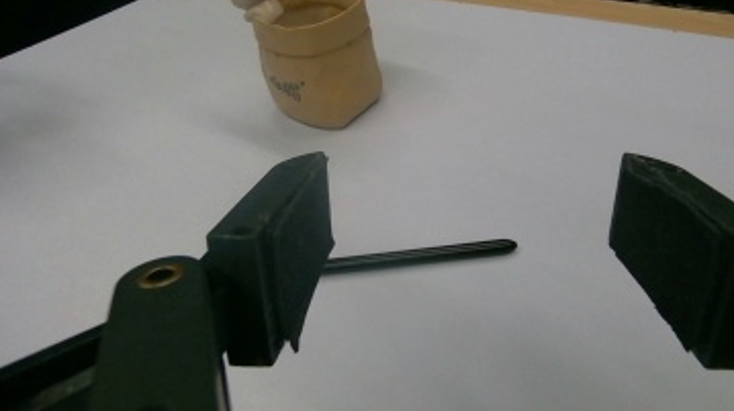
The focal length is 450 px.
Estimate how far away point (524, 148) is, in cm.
27.6
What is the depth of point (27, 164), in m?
0.316
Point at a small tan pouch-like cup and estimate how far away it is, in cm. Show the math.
Position in the image: (319, 66)
Endpoints: (262, 69), (372, 45)
Apparent size = √((372 - 262)² + (69 - 45)²) = 113 px
Actual size ≈ 7.6 cm
Depth = focal length × actual size / apparent size = 450 × 7.6 / 113 = 30.3 cm
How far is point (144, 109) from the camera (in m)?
0.359
